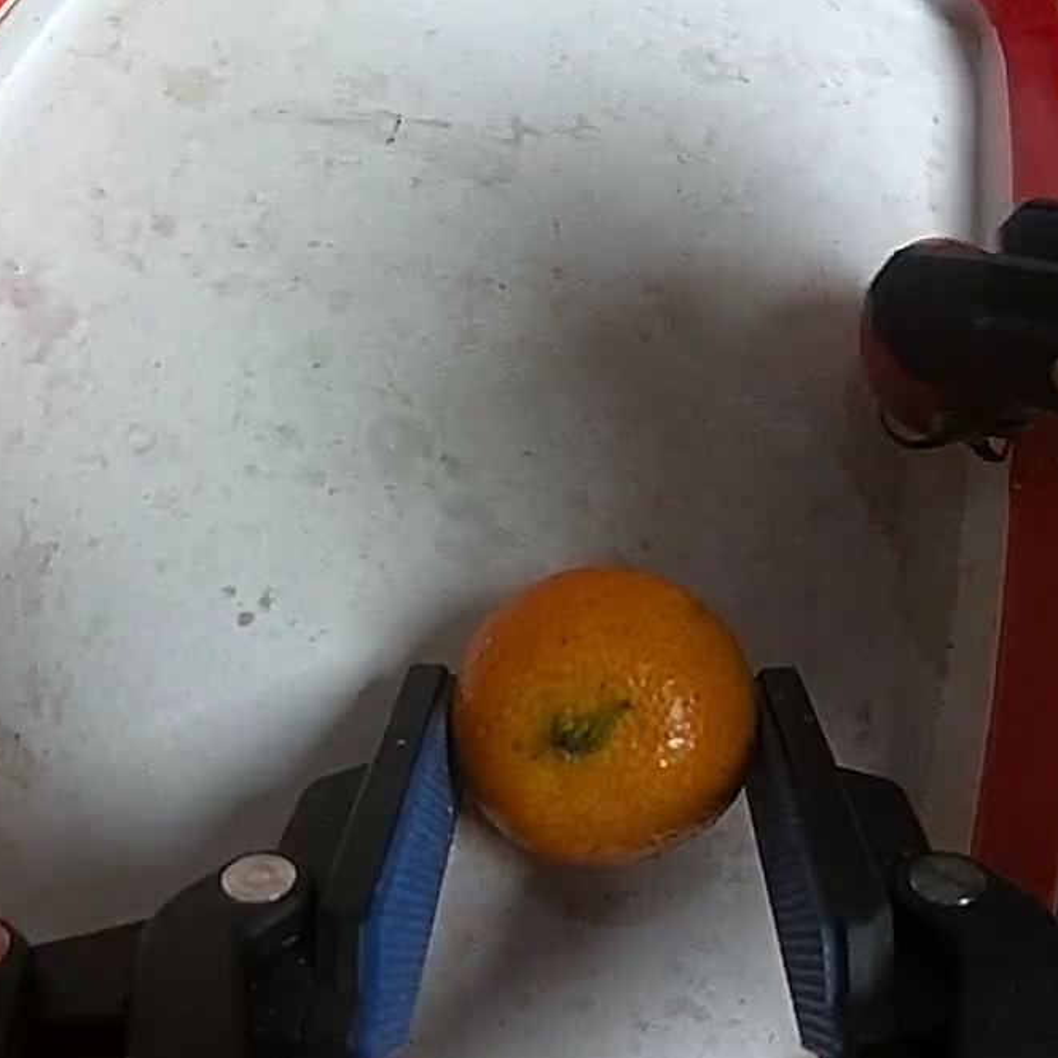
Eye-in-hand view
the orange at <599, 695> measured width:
3 cm
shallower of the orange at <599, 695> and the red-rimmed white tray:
the orange
